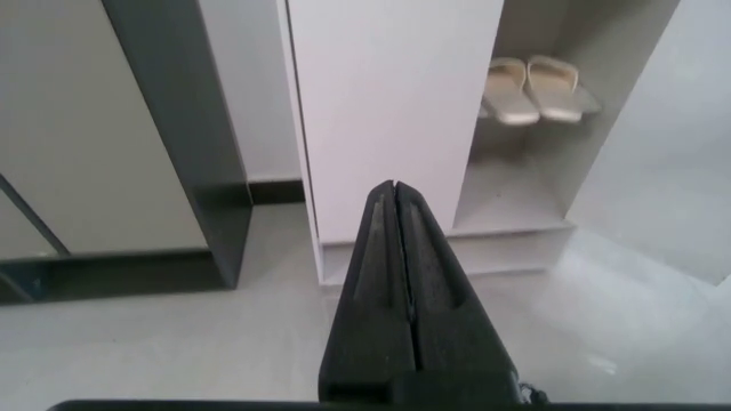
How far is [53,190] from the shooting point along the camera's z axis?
0.543m

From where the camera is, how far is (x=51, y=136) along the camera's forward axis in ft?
1.594

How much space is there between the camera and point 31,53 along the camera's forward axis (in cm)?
41.8

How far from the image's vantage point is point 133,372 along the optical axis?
0.634 m

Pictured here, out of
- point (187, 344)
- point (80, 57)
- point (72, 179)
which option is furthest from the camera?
point (187, 344)

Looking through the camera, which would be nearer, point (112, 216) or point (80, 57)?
point (80, 57)

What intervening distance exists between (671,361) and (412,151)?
23.33 inches

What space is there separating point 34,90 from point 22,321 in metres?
0.485

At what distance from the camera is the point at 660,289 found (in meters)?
0.746

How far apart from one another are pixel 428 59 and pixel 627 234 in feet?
1.506

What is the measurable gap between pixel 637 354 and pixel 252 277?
723 mm

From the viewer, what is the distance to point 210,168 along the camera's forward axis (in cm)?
63.7

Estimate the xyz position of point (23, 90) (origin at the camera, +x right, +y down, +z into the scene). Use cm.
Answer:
(-39.3, -13.8, 44.6)

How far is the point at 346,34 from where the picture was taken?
16.90 inches

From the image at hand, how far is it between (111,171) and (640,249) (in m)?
0.828

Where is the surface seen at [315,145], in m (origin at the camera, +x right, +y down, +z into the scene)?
(-0.063, -0.088, 0.525)

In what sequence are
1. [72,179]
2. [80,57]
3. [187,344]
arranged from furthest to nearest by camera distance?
[187,344] > [72,179] > [80,57]

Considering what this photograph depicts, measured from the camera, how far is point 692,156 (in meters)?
0.519

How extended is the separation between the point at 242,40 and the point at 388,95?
343 mm

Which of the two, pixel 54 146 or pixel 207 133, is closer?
pixel 54 146

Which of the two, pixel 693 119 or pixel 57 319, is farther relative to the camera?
pixel 57 319

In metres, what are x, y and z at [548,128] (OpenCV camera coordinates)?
(0.365, -0.158, 0.737)

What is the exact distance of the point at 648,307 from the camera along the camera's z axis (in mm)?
723
